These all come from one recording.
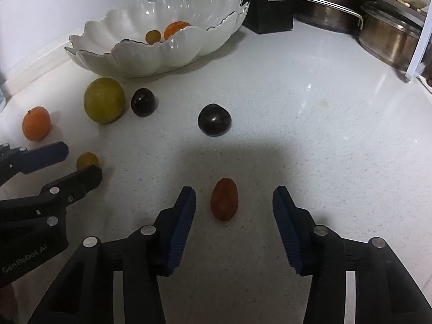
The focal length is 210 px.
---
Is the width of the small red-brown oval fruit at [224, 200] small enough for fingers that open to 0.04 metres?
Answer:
Yes.
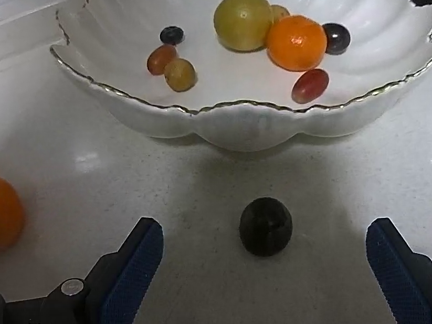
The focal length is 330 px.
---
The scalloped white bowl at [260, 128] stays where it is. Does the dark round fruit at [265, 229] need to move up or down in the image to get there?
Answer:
Up.
